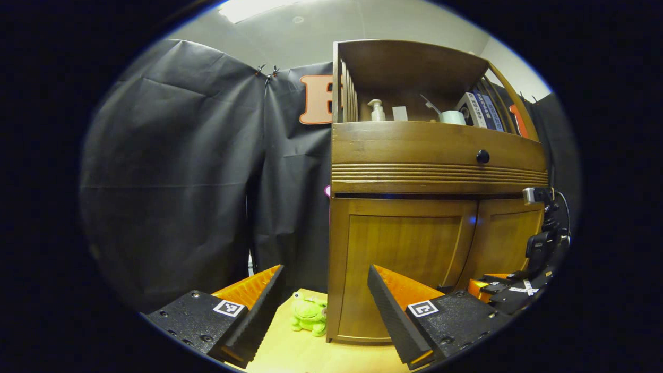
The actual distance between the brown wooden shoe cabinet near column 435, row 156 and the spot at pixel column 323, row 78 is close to 77.1 centimetres.
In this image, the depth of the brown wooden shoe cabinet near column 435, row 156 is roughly 24.7 centimetres.
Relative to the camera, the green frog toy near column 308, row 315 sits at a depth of 41.6 centimetres.
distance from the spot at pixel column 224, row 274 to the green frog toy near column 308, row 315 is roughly 32.9 centimetres
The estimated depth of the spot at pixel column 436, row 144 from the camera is 24.7 centimetres.
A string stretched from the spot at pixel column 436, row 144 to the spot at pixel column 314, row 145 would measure 54.9 centimetres.
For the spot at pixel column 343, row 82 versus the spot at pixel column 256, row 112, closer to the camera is the spot at pixel column 343, row 82.
